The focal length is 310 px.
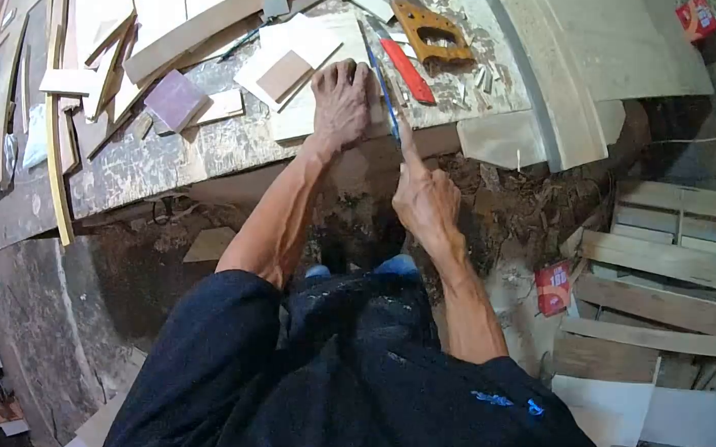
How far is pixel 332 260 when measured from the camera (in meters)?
1.348

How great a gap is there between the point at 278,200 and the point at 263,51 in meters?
0.302

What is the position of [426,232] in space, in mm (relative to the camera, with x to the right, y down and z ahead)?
(81, 11, 362)

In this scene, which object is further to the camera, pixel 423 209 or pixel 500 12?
pixel 500 12

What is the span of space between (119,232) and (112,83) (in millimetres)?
1226

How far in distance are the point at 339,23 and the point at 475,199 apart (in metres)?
1.142

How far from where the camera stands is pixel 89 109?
38.1cm

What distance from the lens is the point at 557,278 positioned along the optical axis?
1356 millimetres

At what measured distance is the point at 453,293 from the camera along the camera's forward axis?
356 mm

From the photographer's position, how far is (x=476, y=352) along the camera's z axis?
344 mm

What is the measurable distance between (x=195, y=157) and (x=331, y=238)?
0.907 meters

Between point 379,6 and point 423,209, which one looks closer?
point 423,209

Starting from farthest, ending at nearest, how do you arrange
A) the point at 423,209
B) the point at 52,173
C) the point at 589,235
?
1. the point at 589,235
2. the point at 52,173
3. the point at 423,209

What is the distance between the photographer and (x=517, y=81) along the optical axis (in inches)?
19.99

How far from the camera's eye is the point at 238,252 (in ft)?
0.951

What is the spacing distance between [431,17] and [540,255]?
1351 millimetres

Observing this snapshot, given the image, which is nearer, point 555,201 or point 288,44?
point 288,44

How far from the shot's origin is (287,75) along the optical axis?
441 millimetres

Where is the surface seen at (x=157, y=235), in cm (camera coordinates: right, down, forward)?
(-97.4, 7.5, 130.4)

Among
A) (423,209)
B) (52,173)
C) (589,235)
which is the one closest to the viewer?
(423,209)

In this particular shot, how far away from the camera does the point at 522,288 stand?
1433 millimetres

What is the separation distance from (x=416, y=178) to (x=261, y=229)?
0.194 metres

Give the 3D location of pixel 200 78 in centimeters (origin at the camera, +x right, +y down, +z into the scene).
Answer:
(-27.4, -25.3, 45.7)
